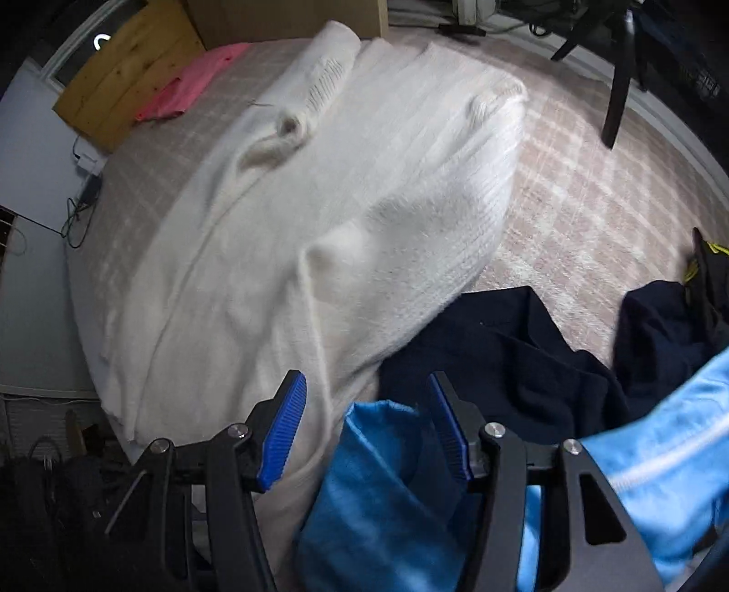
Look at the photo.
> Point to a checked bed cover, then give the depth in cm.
(592, 205), 16 centimetres
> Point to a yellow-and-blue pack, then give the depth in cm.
I can't find the yellow-and-blue pack in this picture.
